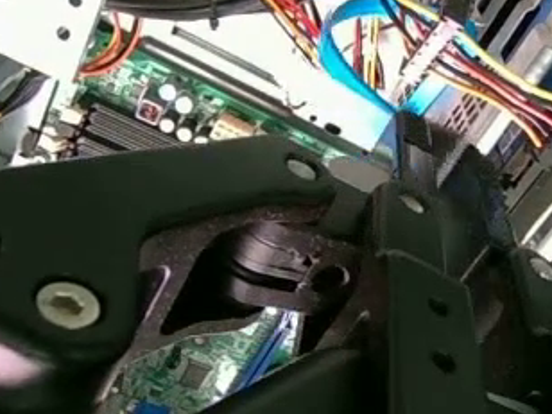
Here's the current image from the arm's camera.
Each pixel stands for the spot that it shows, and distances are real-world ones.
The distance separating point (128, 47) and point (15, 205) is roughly 0.270 m.
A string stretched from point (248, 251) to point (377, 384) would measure 0.035 m.
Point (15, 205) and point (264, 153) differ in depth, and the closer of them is point (15, 205).
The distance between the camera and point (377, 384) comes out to 0.081 m.
